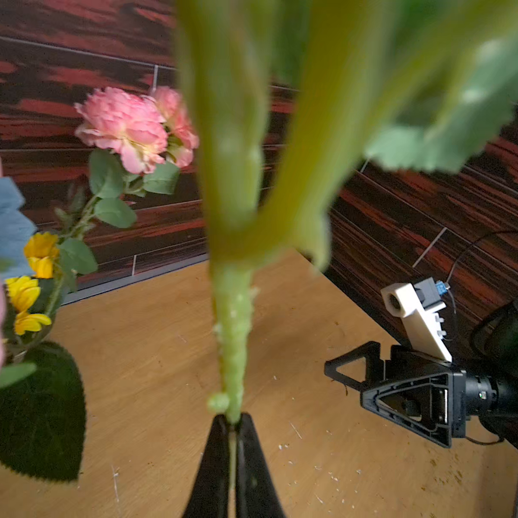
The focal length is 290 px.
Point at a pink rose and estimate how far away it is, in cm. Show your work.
Location: (122, 126)
Endpoints: (109, 148), (143, 97)
Apparent size = √((143 − 109)² + (148 − 97)²) = 61 px
Actual size ≈ 5.4 cm
Distance = focal length × actual size ÷ apparent size = 290 × 5.4 ÷ 61 = 25.7 cm
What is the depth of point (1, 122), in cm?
34.1
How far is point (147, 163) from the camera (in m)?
0.263
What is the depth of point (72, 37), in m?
0.334
